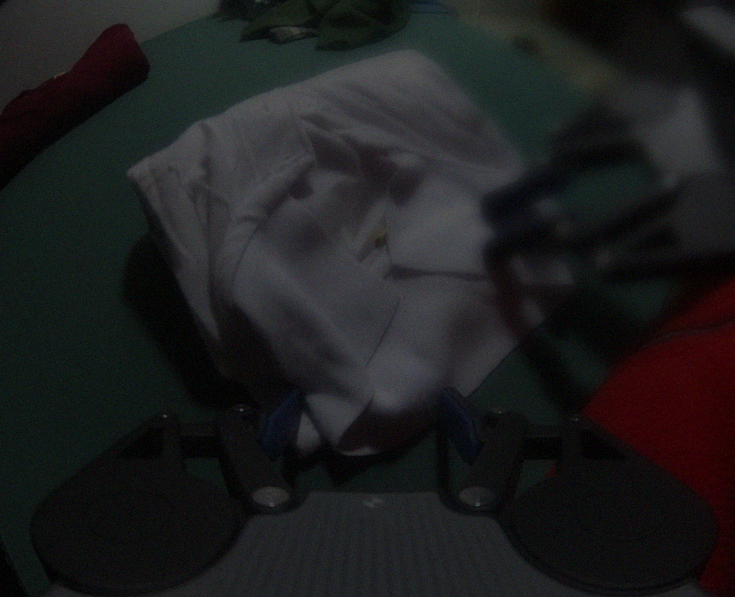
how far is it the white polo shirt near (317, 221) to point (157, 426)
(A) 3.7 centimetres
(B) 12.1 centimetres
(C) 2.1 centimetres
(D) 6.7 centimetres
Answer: (B) 12.1 centimetres
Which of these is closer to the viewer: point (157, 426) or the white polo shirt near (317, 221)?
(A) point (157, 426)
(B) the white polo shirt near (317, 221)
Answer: (A) point (157, 426)
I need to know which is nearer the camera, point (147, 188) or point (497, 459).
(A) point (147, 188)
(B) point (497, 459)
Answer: (B) point (497, 459)
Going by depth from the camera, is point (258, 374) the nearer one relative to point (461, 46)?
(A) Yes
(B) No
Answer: (A) Yes
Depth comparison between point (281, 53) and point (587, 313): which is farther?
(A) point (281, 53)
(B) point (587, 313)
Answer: (A) point (281, 53)
